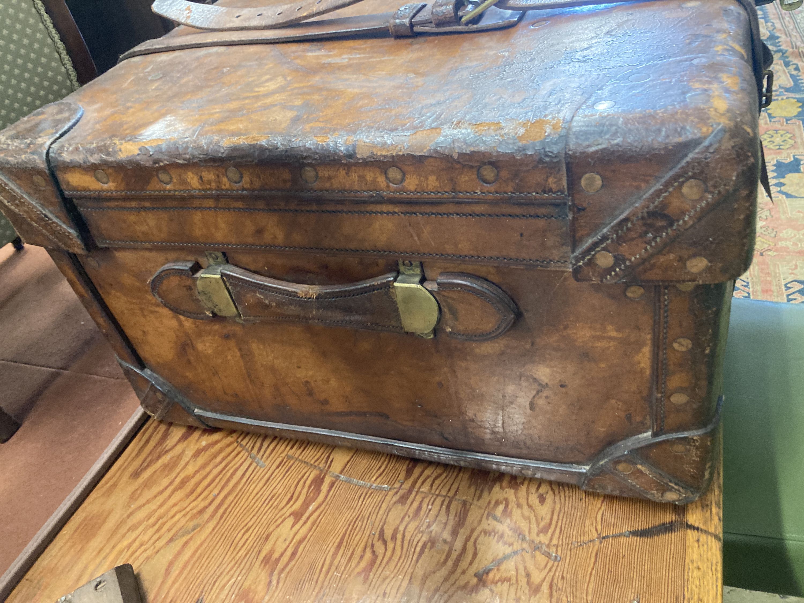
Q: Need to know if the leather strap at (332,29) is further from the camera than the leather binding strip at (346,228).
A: Yes.
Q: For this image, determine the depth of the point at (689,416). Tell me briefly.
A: Maybe 60.2 cm.
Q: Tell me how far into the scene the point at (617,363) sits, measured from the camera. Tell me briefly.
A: About 60.1 cm.
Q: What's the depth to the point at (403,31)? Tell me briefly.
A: Maybe 71.7 cm.
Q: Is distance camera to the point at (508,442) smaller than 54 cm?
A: No.
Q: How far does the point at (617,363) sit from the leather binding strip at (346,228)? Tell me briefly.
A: About 21.7 cm apart.
